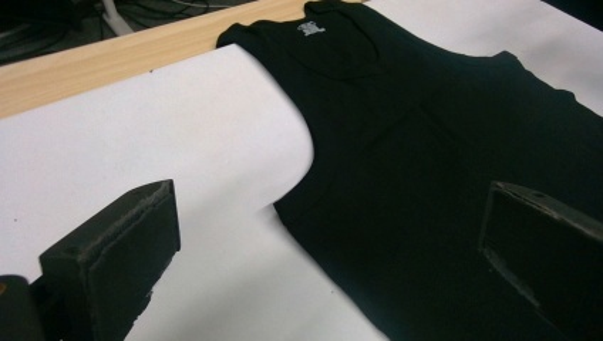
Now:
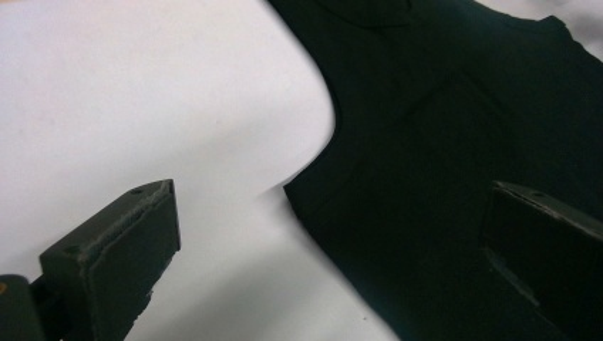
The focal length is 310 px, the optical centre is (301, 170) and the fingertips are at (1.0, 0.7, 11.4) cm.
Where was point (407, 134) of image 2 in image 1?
[369, 160]
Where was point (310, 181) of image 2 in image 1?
[292, 200]
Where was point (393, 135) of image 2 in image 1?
[358, 162]
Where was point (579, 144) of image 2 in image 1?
[517, 158]
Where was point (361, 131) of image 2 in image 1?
[333, 161]
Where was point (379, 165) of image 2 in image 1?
[345, 185]
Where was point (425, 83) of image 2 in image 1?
[387, 119]
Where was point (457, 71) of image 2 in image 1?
[414, 107]
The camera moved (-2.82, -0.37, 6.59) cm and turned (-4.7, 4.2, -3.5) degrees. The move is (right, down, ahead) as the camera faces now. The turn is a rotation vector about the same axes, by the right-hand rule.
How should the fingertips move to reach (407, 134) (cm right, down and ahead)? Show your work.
Match in image 1: (369, 160)
Lens distortion: small
Without the rotation = (369, 160) rotated by (4.7, -4.2, 3.5) degrees = (347, 138)
Disparity in x = 347 − 407 = -60 px
Pixels from centre = 347 − 301 = 46 px
Depth = (focal length × move right − pixels from centre × move ahead) / disparity = (310 × (-2.82) − 46 × 6.59) / (-60) = (-874.2 − 303.14) / (-60) = -1177.34 / (-60) = 19.6 cm
Right of the camera = (x − centre x) × depth / focal length = (407 − 301) × 19.6 / 310 = 6.7 cm
Down from the camera = (y − centre y) × depth / focal length = (134 − 170) × 19.6 / 310 = -2.3 cm
Offset = (right, down, depth) − fingertips = (6.7, -2.3, 19.6) − (1.0, 0.7, 11.4) = (5.7, -3.0, 8.2) cm
Between the fingers? no
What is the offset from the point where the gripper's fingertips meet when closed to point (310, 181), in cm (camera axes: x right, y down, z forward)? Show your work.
Match in image 1: (292, 200)
Lens distortion: small
Without the rotation = (292, 200) rotated by (4.7, -4.2, 3.5) degrees = (268, 173)
Disparity in x = 268 − 310 = -42 px
Pixels from centre = 268 − 301 = -33 px
Depth = (focal length × move right − pixels from centre × move ahead) / disparity = (310 × (-2.82) − (-33) × 6.59) / (-42) = (-874.2 − (-217.47)) / (-42) = -656.73 / (-42) = 15.6 cm
Right of the camera = (x − centre x) × depth / focal length = (310 − 301) × 15.6 / 310 = 0.5 cm
Down from the camera = (y − centre y) × depth / focal length = (181 − 170) × 15.6 / 310 = 0.6 cm
Offset = (right, down, depth) − fingertips = (0.5, 0.6, 15.6) − (1.0, 0.7, 11.4) = (-0.5, -0.1, 4.2) cm
Between the fingers? no
